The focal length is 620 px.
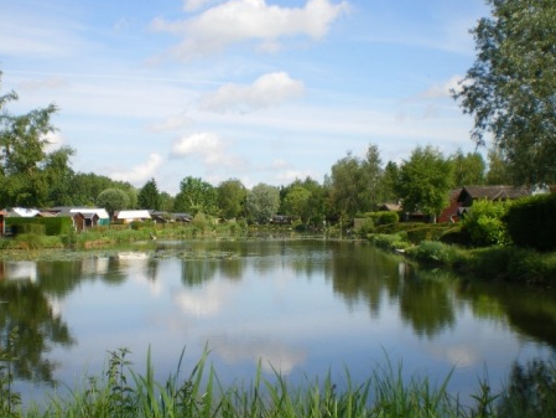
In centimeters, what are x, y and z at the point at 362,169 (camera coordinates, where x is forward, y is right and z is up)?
(8070, 1079, 511)

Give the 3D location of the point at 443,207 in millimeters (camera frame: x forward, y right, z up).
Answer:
(52952, 13854, 97)

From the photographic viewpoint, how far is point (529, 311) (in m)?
14.9

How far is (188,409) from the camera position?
4.42 m

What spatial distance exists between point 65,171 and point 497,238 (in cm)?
2896

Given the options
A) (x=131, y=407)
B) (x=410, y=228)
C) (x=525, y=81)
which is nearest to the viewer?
(x=131, y=407)

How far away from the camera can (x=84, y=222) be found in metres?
68.1

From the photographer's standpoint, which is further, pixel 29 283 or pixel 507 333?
pixel 29 283

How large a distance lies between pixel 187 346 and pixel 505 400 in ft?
20.2

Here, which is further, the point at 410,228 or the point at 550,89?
the point at 410,228

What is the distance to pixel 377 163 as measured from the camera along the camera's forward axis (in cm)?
8091

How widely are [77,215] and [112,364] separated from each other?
64378mm

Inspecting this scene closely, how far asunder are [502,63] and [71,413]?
59.6 feet

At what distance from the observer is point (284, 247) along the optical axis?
45179 millimetres

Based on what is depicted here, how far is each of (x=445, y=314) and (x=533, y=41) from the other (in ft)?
32.0

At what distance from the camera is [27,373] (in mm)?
8798

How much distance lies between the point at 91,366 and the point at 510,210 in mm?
19495

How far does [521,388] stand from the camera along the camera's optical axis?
812cm

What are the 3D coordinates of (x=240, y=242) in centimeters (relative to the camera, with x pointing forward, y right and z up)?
(5502, -335, -299)

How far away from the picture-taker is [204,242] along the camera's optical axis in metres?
56.4

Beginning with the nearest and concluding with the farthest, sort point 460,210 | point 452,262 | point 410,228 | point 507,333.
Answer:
1. point 507,333
2. point 452,262
3. point 410,228
4. point 460,210

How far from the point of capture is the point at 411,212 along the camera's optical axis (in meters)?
54.7

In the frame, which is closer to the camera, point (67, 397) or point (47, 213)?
point (67, 397)
